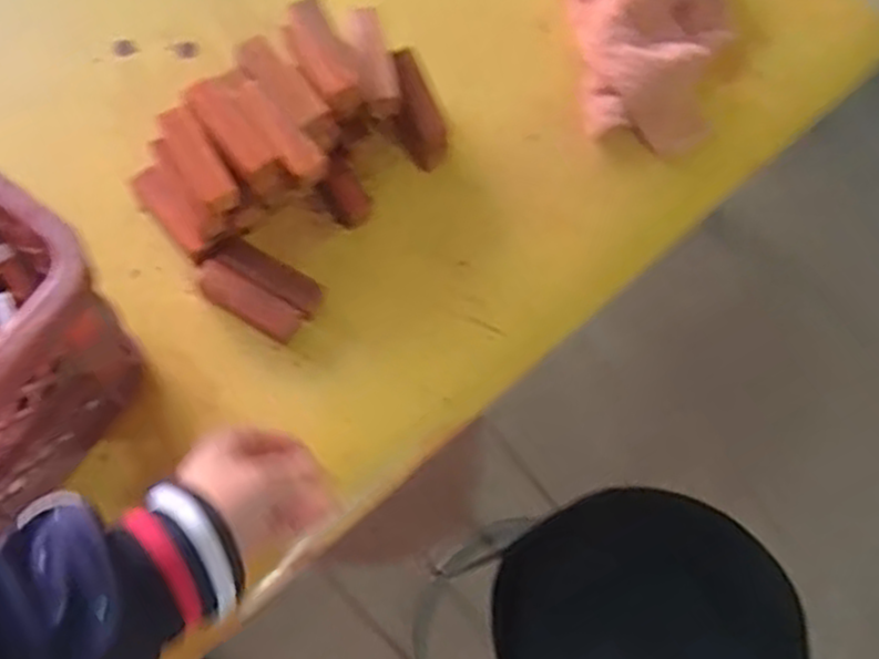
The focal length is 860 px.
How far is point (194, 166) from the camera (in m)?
0.58
